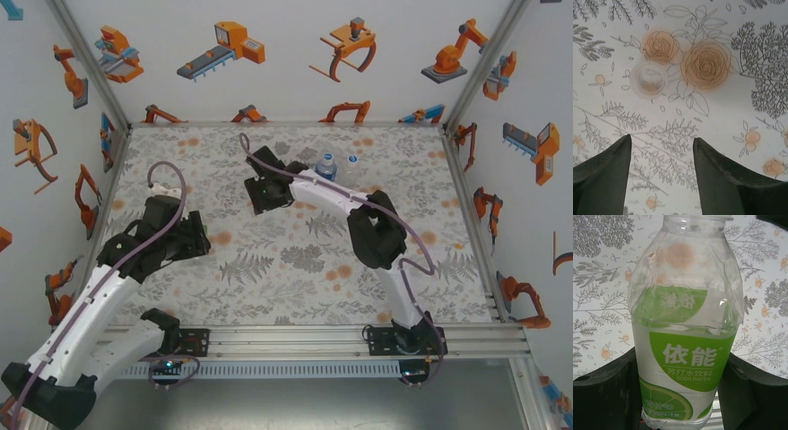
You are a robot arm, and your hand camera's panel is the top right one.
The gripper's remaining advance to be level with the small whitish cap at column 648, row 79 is 2.4 in.
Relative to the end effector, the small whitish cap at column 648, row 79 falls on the left.
